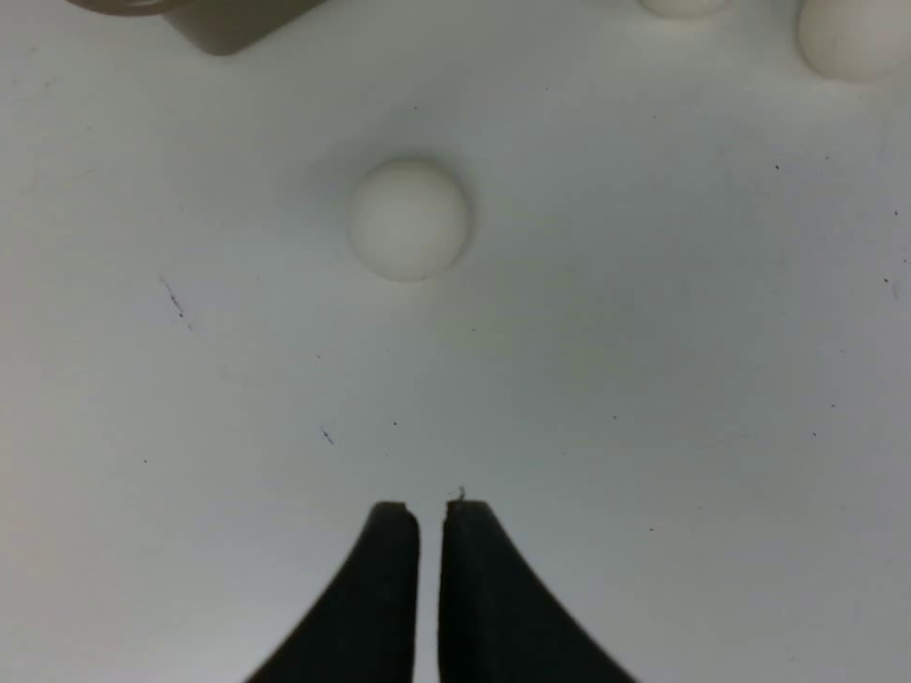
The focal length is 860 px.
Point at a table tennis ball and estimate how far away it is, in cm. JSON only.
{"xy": [408, 230], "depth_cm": 28.7}
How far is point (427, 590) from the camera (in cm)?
27.6
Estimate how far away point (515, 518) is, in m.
0.28
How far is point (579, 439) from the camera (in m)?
0.29
